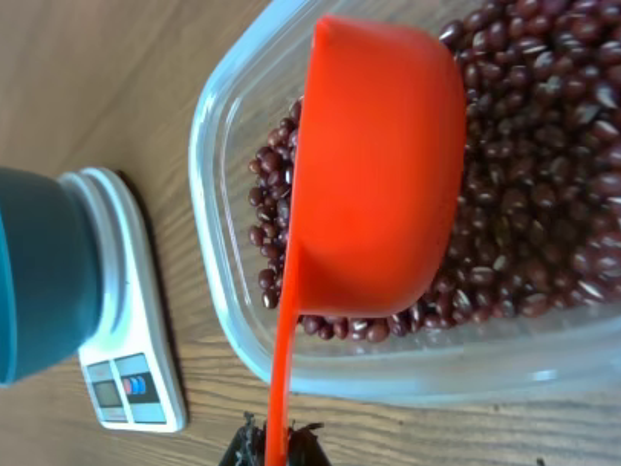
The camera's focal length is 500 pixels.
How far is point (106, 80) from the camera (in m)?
0.420
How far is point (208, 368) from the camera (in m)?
0.338
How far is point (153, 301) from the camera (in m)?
0.364
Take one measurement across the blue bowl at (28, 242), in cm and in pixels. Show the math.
Physical span ≈ 14.1 cm
Opposite edges: (17, 169), (47, 367)
Span in pixels = √((47 - 17)² + (367 - 169)²) = 200 px
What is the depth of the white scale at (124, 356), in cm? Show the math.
Physical span ≈ 21.5 cm
Opposite edges: (86, 168), (141, 430)
Span in pixels = √((141 - 86)² + (430 - 168)²) = 268 px
Distance from the camera = focal length · physical span / span in pixels = 500 · 21.5 / 268 = 40.1 cm
